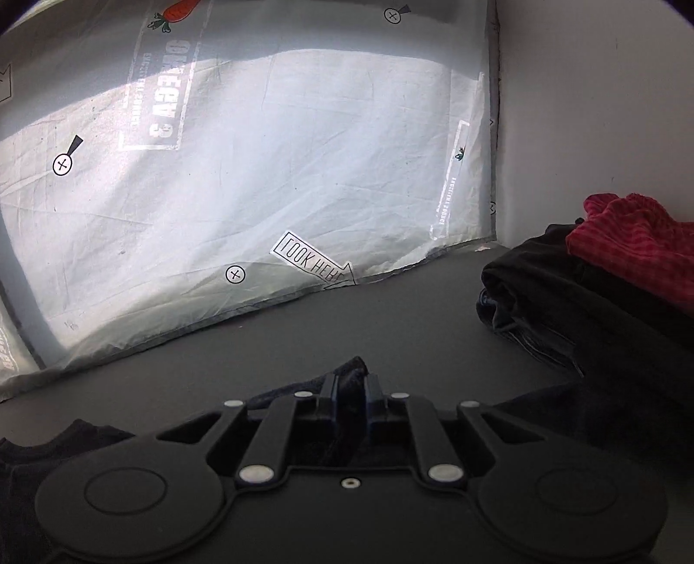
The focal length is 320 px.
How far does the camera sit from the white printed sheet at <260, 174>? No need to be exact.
The depth of the white printed sheet at <260, 174> is 39 centimeters.

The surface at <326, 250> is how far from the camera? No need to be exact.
Looking through the camera, the surface at <326, 250> is about 50 centimeters away.

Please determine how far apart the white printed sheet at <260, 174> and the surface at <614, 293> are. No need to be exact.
The real-world distance between the white printed sheet at <260, 174> and the surface at <614, 293> is approximately 43 centimeters.

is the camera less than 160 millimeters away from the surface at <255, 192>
no

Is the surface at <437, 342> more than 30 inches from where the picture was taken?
no

